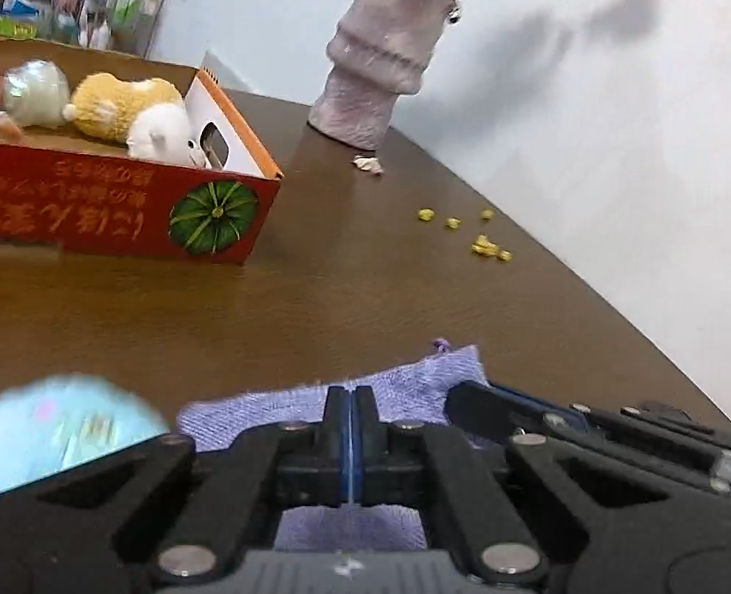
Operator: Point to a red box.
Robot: (x=29, y=207)
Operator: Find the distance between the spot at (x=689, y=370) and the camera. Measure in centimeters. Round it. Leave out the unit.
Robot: 61
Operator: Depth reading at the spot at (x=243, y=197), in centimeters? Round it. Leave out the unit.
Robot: 34
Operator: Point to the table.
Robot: (x=354, y=288)
